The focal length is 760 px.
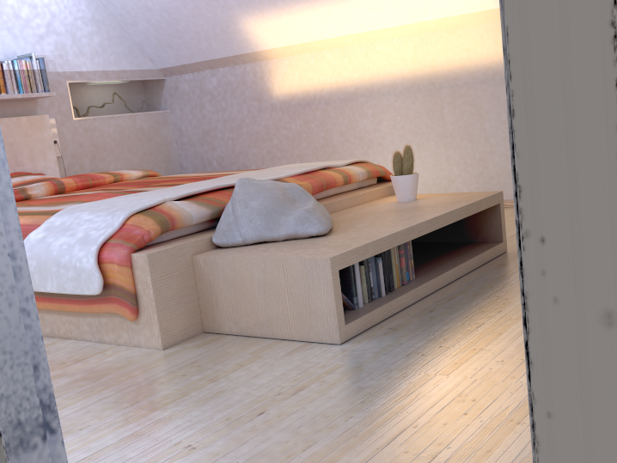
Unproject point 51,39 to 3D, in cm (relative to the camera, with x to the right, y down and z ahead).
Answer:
(-194, -145, 598)

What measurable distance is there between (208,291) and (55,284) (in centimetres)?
59

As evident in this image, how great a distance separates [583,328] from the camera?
0.49m

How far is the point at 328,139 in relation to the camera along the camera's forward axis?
5967 millimetres

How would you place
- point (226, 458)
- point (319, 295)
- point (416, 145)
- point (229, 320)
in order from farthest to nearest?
point (416, 145) > point (229, 320) > point (319, 295) > point (226, 458)

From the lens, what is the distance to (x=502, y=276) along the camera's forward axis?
326cm

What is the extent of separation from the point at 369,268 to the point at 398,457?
124cm

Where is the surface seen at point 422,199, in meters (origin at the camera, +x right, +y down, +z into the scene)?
(0.56, -0.16, 3.75)

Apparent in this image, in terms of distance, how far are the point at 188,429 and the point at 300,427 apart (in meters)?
0.31

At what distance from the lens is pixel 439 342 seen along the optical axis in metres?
2.47

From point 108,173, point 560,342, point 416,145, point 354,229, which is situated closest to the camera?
point 560,342

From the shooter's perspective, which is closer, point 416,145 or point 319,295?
point 319,295

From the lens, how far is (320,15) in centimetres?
554

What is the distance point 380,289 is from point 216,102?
4017mm

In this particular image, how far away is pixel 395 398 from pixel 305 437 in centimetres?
31

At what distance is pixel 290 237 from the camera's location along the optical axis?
9.80ft

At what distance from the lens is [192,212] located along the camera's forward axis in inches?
120

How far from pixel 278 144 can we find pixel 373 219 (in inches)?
122

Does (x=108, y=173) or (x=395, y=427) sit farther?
(x=108, y=173)

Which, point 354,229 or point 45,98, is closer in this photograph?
point 354,229

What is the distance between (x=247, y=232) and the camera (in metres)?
2.98

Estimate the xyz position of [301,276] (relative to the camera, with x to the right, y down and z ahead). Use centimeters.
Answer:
(-2, 15, 263)

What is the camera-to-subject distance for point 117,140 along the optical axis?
21.2 feet
